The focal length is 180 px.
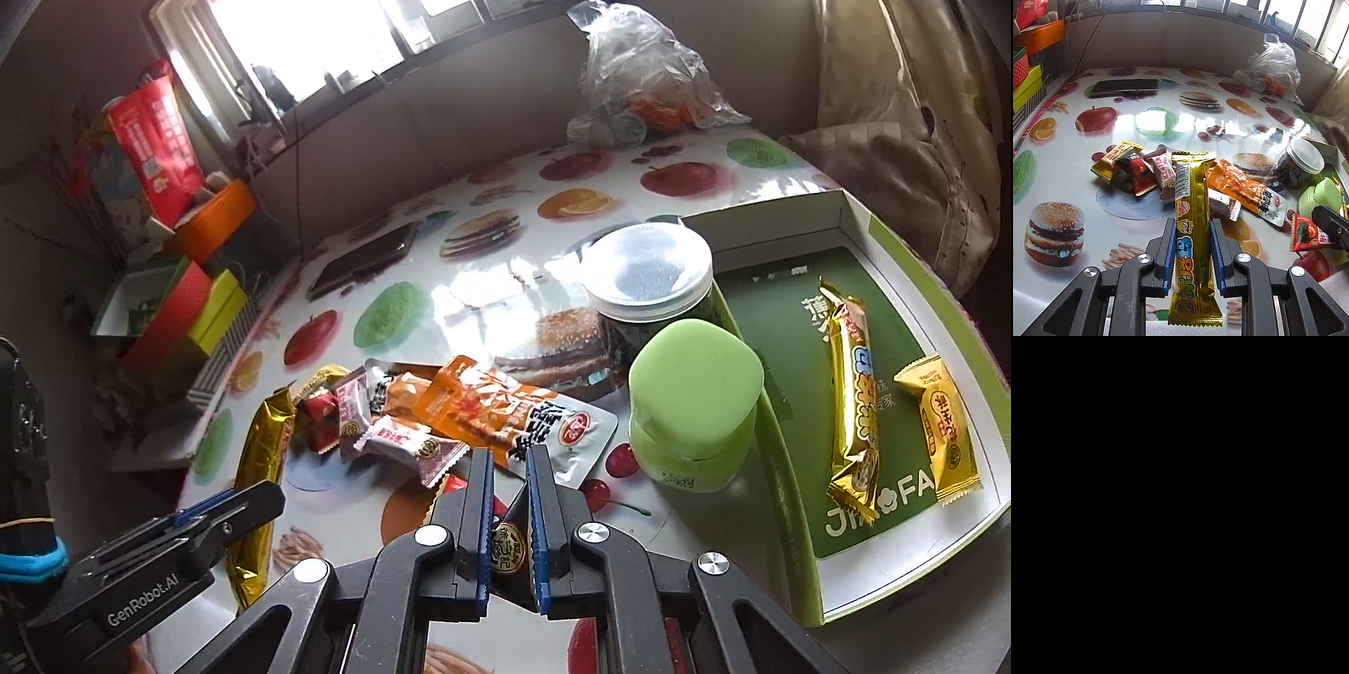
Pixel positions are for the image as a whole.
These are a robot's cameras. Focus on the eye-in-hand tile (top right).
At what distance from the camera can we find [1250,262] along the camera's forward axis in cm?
7.0

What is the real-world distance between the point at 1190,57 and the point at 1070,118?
1.418 ft

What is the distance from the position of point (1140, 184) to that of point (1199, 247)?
0.131 metres

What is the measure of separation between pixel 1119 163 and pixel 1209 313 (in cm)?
19.0

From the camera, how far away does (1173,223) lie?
0.110 metres

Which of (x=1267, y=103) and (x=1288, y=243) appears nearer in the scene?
(x=1288, y=243)

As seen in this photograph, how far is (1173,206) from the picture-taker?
20.9 centimetres

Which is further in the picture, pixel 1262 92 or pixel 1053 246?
pixel 1262 92

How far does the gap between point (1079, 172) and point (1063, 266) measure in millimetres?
129

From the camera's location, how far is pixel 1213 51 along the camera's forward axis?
0.507 meters

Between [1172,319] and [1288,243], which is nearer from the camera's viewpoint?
[1172,319]

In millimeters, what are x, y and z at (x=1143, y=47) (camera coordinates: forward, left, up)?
(479, 126, 394)

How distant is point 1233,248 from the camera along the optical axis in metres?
0.084

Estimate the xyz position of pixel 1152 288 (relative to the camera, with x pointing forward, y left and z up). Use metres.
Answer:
(0.064, 0.013, -0.052)

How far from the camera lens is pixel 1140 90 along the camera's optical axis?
368mm

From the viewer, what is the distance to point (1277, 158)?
11.55 inches

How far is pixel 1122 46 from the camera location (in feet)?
1.517
